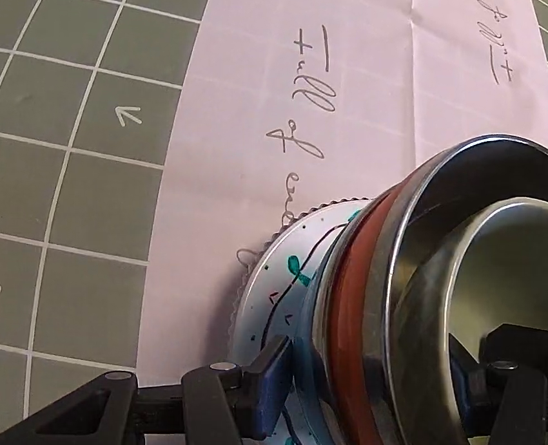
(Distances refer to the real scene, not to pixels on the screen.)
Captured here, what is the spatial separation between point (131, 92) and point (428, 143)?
0.590 ft

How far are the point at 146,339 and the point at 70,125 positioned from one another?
0.11 m

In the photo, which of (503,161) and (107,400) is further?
(503,161)

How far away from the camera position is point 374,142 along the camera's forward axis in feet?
0.90

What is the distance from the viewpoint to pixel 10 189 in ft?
0.66

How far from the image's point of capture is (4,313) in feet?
0.61

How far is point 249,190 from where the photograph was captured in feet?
0.79

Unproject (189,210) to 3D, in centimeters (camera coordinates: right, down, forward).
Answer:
(-4.0, -0.6, 22.8)

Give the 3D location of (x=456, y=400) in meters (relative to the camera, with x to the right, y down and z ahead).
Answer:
(0.042, 0.042, 0.102)

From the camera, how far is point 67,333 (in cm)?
19.3

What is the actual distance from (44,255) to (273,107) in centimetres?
14.2

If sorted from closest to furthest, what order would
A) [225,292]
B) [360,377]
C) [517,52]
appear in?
[360,377]
[225,292]
[517,52]

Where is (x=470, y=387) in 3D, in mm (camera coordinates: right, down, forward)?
(46, 40, 103)

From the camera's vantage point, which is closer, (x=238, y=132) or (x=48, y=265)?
(x=48, y=265)

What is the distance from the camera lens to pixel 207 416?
84mm

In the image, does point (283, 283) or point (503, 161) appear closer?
point (503, 161)

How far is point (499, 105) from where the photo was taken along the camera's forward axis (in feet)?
1.06

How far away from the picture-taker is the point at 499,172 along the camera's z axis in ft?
0.50

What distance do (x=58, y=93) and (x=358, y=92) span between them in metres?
0.17

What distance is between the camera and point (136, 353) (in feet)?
0.66

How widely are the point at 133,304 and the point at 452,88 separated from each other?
251 millimetres

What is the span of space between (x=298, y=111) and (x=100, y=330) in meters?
0.15

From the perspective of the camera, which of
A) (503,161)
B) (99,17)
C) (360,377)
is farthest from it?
(99,17)
